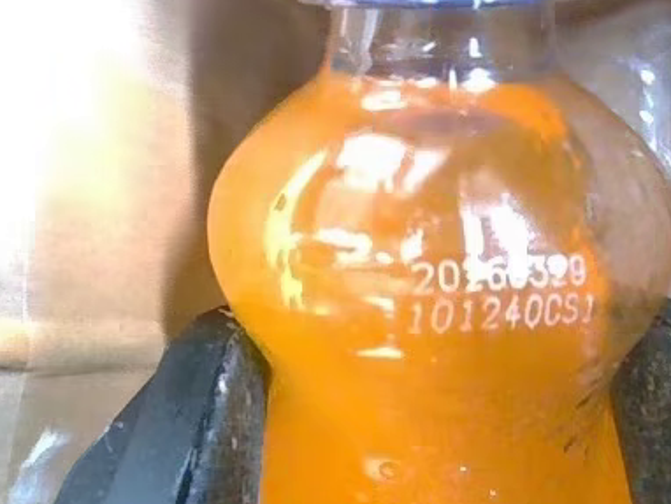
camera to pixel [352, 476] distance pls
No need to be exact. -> The camera sees pixel [352, 476] at a depth of 8 centimetres.
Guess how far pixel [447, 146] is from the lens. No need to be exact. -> In this image, the depth of pixel [447, 146] is roughly 7 centimetres.
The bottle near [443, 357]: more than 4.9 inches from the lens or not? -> no
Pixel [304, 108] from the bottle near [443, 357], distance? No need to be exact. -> Measured point to point, pixel [304, 108] and the bottle near [443, 357] are 3 centimetres apart.
